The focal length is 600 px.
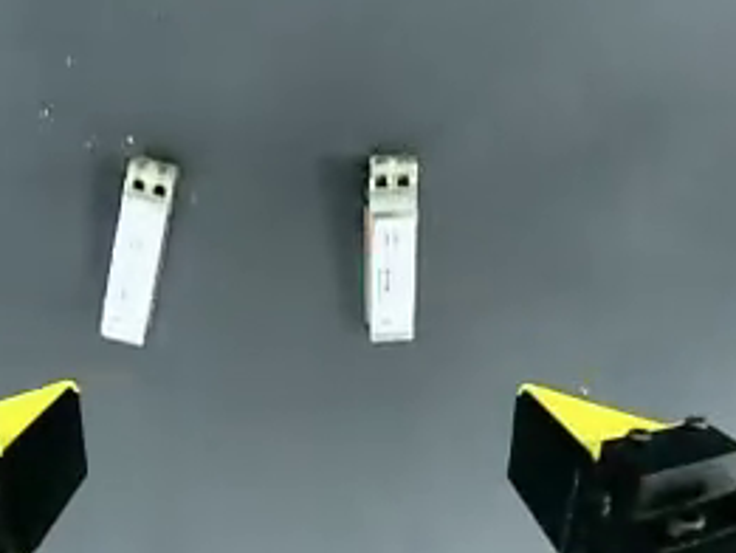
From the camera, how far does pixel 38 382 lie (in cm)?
18.2

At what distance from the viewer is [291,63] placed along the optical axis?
0.538 ft

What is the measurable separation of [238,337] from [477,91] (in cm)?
10.8

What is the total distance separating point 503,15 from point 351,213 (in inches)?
3.09

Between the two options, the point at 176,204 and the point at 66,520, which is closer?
the point at 176,204

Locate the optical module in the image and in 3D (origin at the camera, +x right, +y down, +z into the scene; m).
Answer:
(139,249), at (-0.067, -0.007, 0.165)

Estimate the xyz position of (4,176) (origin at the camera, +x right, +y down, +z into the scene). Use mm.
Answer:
(-113, -28, 159)

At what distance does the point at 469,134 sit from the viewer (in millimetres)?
180

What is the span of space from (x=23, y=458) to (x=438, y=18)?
0.158m

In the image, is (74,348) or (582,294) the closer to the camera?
(74,348)

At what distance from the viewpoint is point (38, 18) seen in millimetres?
145

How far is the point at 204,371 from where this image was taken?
0.622ft

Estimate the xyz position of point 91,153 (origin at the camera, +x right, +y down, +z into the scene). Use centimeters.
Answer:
(-8.3, -3.5, 16.2)

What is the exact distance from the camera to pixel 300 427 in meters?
0.202

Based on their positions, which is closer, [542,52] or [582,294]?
[542,52]

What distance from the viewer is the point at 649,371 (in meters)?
0.221

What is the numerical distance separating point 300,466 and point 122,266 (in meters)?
0.096

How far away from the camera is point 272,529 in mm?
215
